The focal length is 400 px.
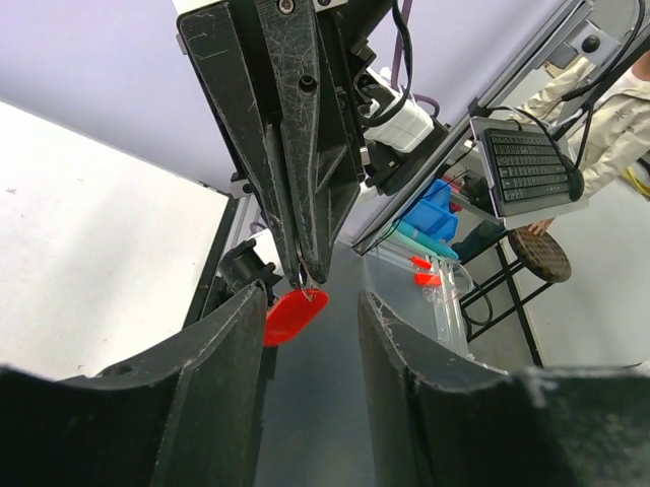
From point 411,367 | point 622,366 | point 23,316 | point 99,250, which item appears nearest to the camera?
point 411,367

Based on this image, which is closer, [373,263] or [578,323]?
[373,263]

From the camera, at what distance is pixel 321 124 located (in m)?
0.196

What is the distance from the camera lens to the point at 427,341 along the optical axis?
9.2 cm

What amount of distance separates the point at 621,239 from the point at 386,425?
102.25 inches

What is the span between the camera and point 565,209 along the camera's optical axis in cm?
80.8

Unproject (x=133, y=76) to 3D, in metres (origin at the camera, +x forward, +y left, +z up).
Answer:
(0.707, 0.339, 0.307)

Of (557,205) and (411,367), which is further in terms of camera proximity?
(557,205)

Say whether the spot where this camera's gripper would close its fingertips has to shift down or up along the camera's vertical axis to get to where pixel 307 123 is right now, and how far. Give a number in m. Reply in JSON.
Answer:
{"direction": "up", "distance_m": 0.069}

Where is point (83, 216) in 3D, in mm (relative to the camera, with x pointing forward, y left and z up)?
(652, 394, 52)

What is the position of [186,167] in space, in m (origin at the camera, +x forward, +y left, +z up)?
(0.838, 0.287, 0.169)

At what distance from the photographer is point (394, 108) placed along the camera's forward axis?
37.6 centimetres

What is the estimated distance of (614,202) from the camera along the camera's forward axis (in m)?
2.227

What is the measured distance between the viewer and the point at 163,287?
648 mm

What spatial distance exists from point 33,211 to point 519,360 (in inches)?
95.83

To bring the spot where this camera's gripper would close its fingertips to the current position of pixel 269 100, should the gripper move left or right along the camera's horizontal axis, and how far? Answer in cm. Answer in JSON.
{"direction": "left", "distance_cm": 1.9}

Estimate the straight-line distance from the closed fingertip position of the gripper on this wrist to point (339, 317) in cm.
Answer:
65.4

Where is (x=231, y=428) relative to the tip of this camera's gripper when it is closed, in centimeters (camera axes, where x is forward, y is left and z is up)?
(-5.4, 1.7, -2.7)

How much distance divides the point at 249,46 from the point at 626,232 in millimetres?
2554

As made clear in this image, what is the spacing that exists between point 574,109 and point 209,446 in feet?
1.968

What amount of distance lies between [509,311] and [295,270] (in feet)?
7.736

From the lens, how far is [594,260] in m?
2.219

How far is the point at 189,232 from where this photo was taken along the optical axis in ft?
2.417

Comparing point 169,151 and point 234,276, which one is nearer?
point 234,276

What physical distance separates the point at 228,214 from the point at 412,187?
1.234 ft

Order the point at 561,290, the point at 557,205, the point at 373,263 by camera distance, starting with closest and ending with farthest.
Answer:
the point at 557,205 → the point at 373,263 → the point at 561,290

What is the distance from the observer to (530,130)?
0.741 metres
